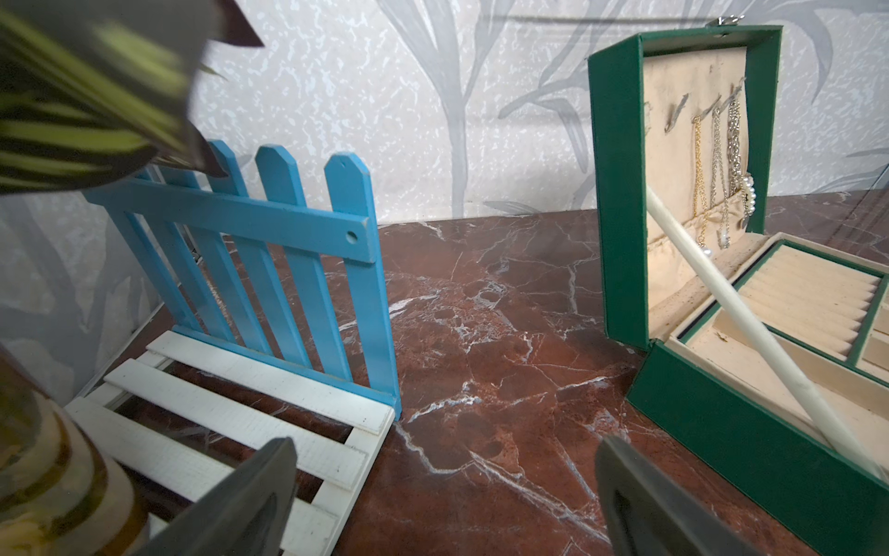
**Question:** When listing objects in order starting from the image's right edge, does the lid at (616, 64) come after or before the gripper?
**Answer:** before

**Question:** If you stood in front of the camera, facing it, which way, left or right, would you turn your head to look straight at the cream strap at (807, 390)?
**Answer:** left

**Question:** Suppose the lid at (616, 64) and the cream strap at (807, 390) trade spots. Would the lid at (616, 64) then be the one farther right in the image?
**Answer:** yes

